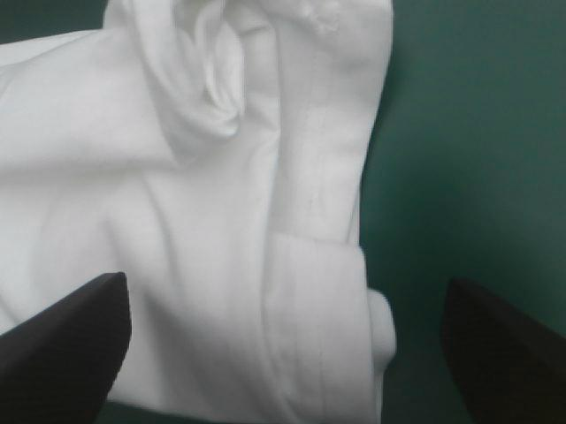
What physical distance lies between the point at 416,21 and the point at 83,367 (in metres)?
0.149

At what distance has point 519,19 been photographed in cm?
14.8

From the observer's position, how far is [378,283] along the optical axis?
0.160 m

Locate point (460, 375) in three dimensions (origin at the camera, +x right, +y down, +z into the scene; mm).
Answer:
(45, 47, 112)

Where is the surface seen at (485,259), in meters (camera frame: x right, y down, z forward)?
(0.069, 0.023, 0.149)

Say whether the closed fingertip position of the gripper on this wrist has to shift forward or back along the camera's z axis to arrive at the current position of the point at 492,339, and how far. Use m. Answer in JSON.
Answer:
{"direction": "back", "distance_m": 0.025}

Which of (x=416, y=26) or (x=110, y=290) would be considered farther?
(x=416, y=26)

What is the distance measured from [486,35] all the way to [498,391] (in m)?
0.114

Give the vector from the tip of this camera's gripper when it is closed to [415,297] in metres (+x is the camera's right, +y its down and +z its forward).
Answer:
(0.046, 0.005, 0.034)

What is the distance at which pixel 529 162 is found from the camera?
0.480ft

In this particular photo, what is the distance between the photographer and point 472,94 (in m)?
0.153

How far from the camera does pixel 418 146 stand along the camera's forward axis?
0.520ft

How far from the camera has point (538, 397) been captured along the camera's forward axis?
8.1cm

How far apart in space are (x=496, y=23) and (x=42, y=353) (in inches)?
6.37

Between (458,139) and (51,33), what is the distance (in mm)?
190

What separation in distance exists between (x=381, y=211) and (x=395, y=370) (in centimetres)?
5.7

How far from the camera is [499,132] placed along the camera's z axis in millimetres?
151

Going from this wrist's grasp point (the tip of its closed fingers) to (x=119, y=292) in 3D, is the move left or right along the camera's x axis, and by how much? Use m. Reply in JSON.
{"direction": "left", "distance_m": 0.044}

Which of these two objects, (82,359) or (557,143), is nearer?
(82,359)

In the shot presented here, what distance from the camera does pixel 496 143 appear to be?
15.1 centimetres

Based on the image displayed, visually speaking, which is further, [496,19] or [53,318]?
[496,19]

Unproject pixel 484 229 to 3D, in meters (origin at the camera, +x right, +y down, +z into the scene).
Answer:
(0.069, 0.013, 0.149)

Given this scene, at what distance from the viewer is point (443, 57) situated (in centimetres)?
15.6

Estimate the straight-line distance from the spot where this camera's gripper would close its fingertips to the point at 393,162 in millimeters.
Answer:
69
